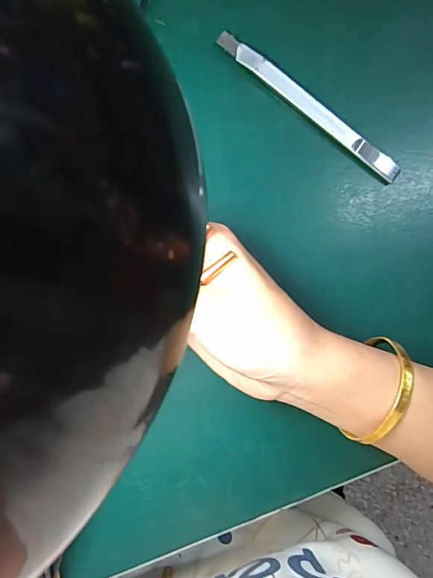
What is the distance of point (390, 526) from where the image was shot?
103.9 cm

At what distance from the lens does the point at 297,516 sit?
395 mm

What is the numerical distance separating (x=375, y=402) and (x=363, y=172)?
146 mm

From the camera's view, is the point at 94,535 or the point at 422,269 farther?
the point at 422,269

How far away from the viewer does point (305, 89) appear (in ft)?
0.94

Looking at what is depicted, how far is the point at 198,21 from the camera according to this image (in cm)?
28.3

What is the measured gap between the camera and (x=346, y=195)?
0.948 feet

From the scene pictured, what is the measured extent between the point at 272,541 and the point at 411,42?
38.7 cm

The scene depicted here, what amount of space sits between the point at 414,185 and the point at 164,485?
0.791 feet

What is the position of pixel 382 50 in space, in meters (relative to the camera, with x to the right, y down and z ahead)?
(0.107, -0.154, 0.295)

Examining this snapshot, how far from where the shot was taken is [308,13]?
0.950 feet

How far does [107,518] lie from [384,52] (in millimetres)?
335

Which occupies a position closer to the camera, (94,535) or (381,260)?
(94,535)

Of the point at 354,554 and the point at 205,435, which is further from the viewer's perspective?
the point at 354,554

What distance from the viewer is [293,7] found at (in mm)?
289

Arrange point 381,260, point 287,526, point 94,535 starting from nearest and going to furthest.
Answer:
point 94,535 → point 381,260 → point 287,526

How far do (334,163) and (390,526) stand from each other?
3.368 feet

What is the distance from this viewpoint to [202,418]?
27.2 centimetres

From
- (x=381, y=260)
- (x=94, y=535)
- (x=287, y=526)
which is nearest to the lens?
(x=94, y=535)

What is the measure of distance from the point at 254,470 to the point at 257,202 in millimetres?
164

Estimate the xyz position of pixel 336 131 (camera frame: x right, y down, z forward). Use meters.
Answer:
(0.075, -0.098, 0.285)

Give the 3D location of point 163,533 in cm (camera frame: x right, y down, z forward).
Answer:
(-3.2, 14.5, 27.0)

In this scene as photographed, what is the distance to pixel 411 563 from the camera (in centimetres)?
104.6
